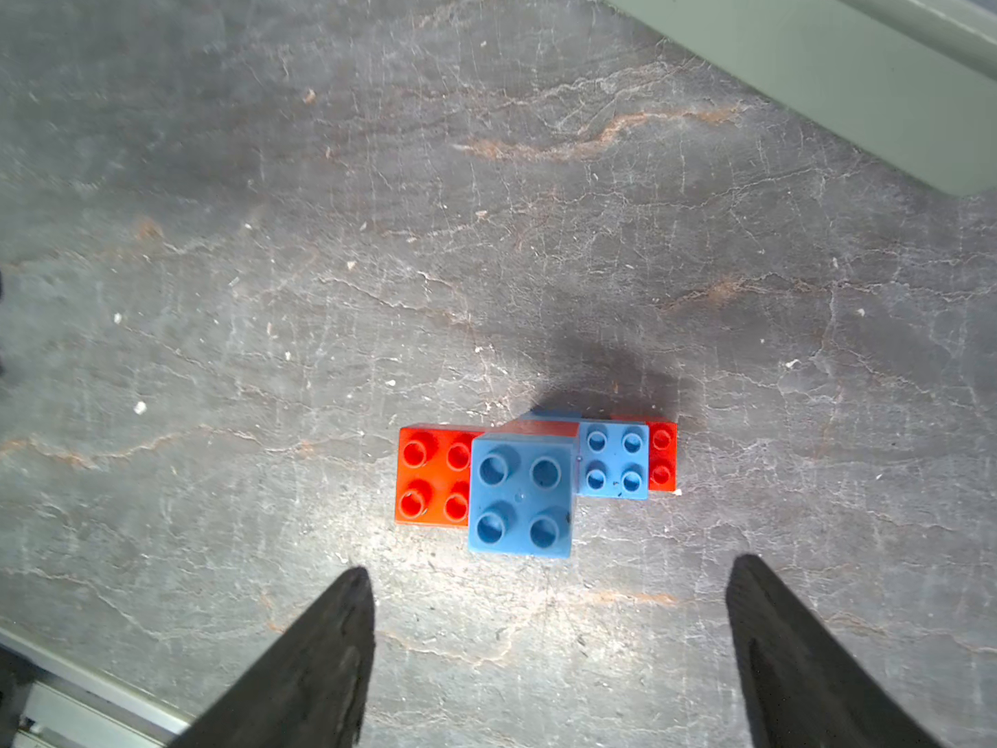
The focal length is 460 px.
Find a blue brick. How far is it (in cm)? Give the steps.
Position in the image: (522, 473)
Endpoints: (470, 491), (572, 497)
Size in pixels = sqrt((572 - 470)^2 + (497 - 491)^2) = 102 px
Physical size ≈ 3.2 cm
Distance from the camera = focal length * physical size / size in pixels = 460 * 3.2 / 102 = 14.4 cm
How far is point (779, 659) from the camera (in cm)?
7.7
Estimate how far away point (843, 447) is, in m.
0.260
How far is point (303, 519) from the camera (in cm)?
28.7
